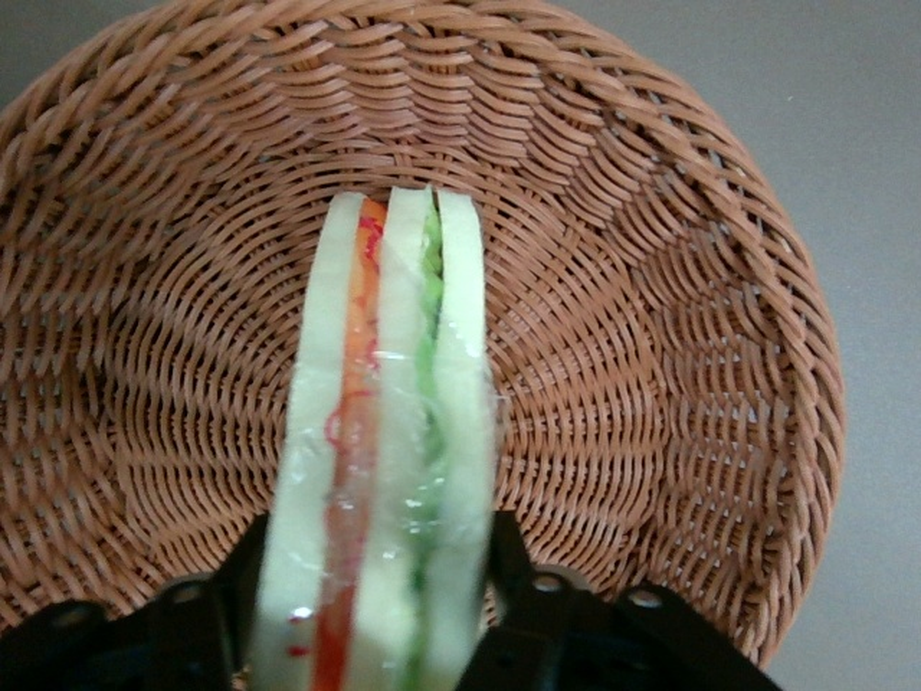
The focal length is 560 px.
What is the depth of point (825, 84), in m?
0.208
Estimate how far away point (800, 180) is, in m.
0.215
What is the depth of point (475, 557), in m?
0.138
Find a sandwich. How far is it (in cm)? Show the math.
Position in the image: (390, 418)
Opposite edges: (285, 432), (495, 456)
Span in the image = sqrt((495 - 285)^2 + (456 - 432)^2) = 211 px
Physical span ≈ 5.5 cm
Distance from the camera = focal length * physical span / span in the image = 560 * 5.5 / 211 = 14.6 cm
